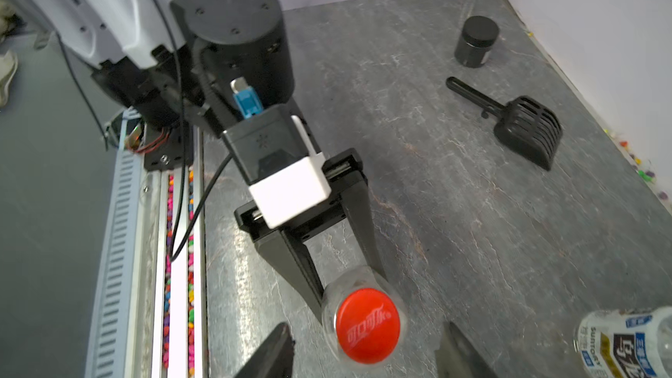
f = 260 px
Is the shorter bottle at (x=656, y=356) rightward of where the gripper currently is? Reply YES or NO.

YES

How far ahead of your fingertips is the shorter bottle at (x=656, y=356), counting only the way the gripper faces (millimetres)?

52 millimetres

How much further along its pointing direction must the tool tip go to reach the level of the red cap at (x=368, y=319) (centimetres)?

2.0 centimetres

